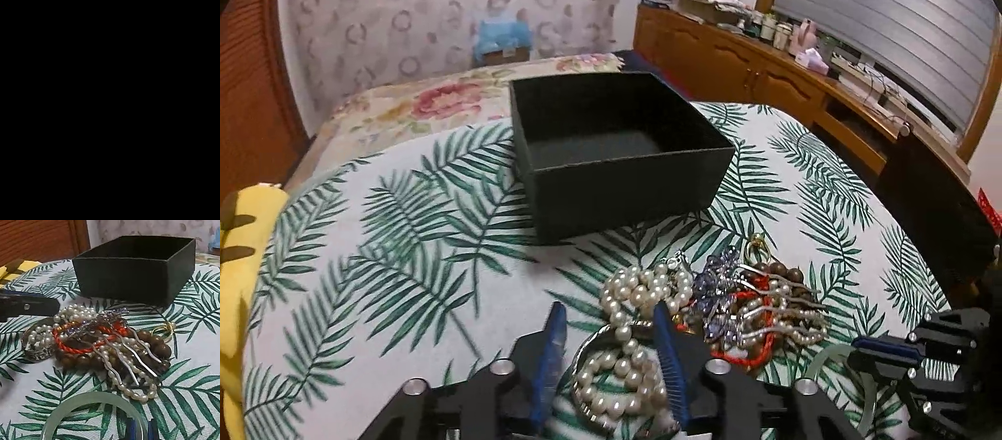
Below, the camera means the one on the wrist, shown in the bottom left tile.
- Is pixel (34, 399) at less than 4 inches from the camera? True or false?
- false
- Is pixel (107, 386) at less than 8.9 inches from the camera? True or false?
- true
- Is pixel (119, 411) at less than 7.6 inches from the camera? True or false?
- true
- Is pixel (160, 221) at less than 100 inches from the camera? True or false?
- true
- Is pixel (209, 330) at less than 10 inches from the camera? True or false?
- true
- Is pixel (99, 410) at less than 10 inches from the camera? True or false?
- true
